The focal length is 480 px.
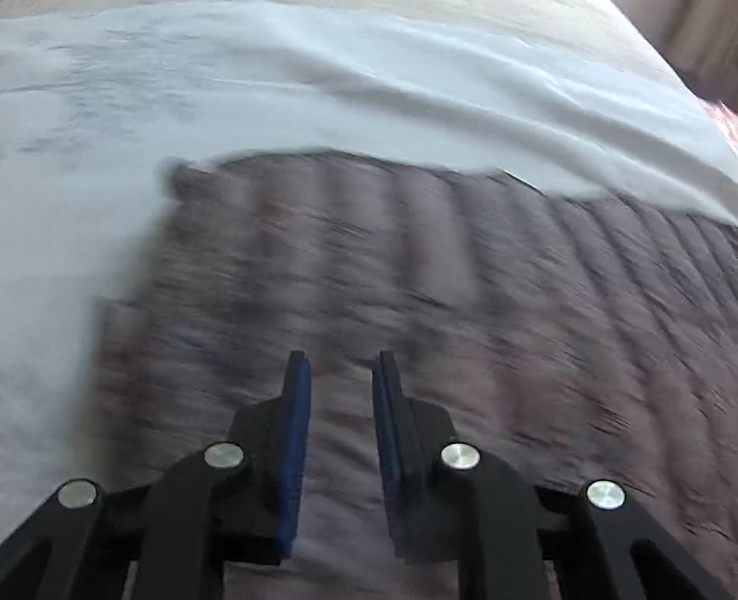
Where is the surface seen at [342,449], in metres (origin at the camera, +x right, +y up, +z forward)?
(-0.009, -0.056, 0.173)

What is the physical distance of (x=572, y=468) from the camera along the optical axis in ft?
0.599

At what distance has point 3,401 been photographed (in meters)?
0.182

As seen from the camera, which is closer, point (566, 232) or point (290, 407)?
point (290, 407)

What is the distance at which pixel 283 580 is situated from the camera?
140 millimetres

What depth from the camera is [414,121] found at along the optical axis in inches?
12.89

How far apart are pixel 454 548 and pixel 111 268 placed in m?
0.226

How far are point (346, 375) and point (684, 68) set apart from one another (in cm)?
182.8

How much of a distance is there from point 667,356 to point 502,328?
0.104 metres

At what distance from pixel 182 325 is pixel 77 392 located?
0.217 feet

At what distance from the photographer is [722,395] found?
0.700 ft

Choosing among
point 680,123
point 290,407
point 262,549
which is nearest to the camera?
point 262,549

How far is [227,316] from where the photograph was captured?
20.1 cm

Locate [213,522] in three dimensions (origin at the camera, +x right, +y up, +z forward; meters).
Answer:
(-0.023, -0.035, 0.066)

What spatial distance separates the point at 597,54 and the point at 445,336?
0.466 m

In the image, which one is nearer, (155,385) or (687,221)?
(155,385)

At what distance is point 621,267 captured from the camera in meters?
0.260

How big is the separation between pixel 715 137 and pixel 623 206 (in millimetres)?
300

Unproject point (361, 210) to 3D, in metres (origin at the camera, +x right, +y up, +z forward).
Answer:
(-0.004, 0.047, 0.251)

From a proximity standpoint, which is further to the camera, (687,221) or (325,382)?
(687,221)

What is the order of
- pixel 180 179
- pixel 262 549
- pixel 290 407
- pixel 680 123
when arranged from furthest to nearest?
pixel 680 123
pixel 180 179
pixel 290 407
pixel 262 549

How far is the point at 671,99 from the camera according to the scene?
45.3 cm

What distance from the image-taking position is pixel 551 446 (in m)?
0.187
